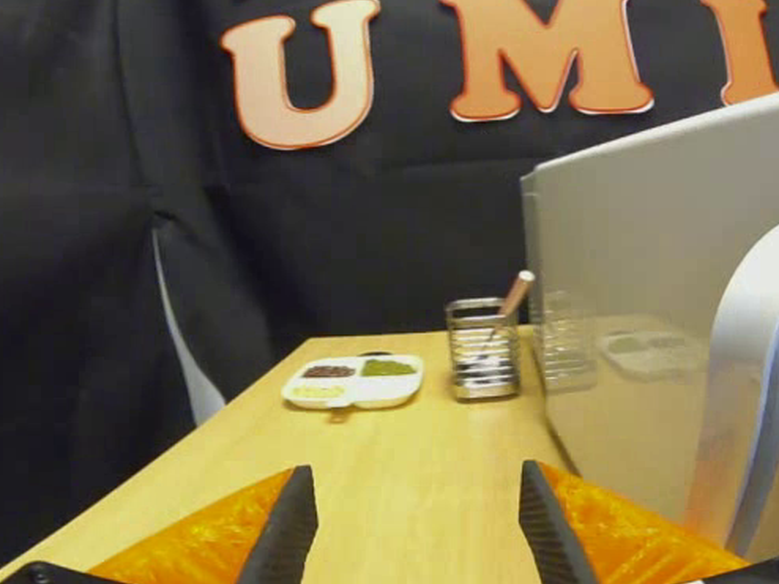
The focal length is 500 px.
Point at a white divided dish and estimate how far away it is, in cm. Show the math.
Position in the image: (354, 390)
Endpoints: (285, 383), (421, 379)
Apparent size = √((421 - 285)² + (383 - 379)²) = 136 px
Physical size ≈ 17.8 cm
Depth = focal length · physical size / apparent size = 500 · 17.8 / 136 = 65.4 cm
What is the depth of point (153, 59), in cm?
99.2
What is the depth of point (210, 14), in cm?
95.6
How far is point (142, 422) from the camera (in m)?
0.889
